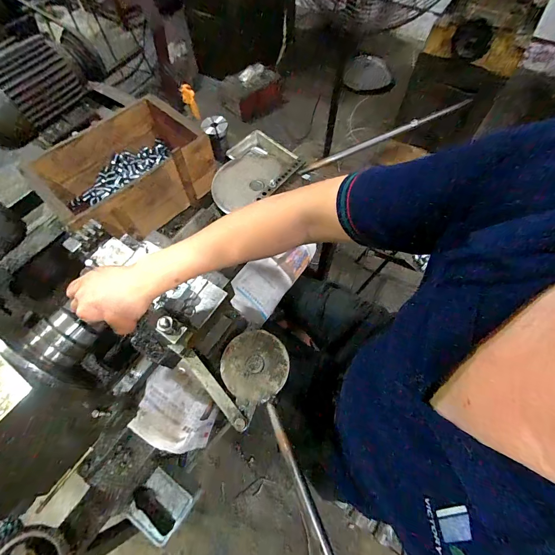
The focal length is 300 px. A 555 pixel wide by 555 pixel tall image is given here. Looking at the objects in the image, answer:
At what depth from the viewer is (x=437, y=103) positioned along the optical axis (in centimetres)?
166.9

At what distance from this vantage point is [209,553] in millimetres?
1027

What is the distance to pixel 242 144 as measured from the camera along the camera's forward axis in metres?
0.86

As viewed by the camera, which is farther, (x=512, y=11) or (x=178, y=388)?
(x=512, y=11)

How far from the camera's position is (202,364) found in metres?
0.43

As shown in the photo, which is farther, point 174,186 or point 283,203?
point 174,186

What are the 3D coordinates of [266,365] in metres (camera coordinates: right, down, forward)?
(-0.017, 0.129, 0.439)

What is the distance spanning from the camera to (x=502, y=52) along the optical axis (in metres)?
1.41

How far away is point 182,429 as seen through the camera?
1.924ft

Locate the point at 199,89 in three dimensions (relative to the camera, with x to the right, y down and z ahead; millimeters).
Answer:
(-545, -1304, 2082)

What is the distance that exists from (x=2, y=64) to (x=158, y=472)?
37.61 inches

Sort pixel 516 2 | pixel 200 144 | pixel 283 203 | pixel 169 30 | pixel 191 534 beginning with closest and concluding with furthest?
pixel 283 203 < pixel 200 144 < pixel 191 534 < pixel 516 2 < pixel 169 30

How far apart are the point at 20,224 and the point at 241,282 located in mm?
440

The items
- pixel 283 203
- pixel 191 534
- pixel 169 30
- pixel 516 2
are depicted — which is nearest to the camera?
pixel 283 203

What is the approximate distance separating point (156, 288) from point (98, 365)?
241 millimetres

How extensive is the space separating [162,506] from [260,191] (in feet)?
2.04

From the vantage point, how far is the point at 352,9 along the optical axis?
84.34 inches

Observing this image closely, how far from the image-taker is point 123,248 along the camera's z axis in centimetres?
54.6

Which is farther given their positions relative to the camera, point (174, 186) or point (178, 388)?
point (174, 186)

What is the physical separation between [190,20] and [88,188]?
82.86 inches

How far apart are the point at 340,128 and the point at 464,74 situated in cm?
67.2

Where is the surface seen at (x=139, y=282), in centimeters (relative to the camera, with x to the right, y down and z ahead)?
(-16.8, 0.6, 36.4)

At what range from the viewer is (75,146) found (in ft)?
2.28
